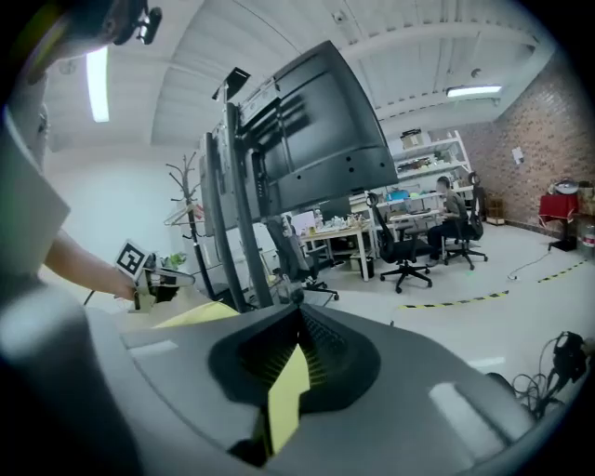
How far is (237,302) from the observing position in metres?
0.58

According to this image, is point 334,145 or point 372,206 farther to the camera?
point 372,206

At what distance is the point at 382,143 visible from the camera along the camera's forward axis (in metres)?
0.30

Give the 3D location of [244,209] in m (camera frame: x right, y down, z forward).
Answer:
(-0.181, -0.087, 0.440)

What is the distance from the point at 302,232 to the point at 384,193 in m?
1.88

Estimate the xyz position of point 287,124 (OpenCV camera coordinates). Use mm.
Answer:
(-40, -398, 421)

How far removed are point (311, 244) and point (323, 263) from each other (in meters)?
1.25

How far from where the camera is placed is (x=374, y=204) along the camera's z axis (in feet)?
4.88

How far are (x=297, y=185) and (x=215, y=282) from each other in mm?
1632

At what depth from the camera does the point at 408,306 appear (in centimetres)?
103.6

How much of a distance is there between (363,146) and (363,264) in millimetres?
1703

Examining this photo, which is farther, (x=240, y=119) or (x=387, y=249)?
(x=387, y=249)

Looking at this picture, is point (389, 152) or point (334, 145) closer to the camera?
point (389, 152)

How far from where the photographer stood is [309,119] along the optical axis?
377mm

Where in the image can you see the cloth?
(284, 400)

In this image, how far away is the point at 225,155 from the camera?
0.51 metres

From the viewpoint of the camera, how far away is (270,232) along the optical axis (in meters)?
1.52

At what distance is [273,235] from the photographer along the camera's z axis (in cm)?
147.7
